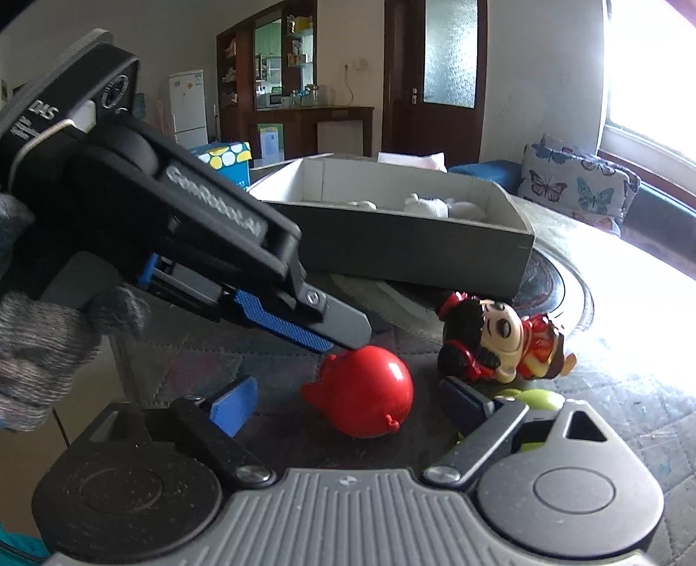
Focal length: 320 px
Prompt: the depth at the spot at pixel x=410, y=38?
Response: 6.3ft

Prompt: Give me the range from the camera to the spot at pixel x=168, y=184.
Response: 0.3ft

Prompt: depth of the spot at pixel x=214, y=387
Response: 0.6ft

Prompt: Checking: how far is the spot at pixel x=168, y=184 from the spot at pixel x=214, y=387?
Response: 0.5ft

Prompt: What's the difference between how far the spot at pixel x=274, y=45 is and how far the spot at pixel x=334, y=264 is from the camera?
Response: 9.7ft

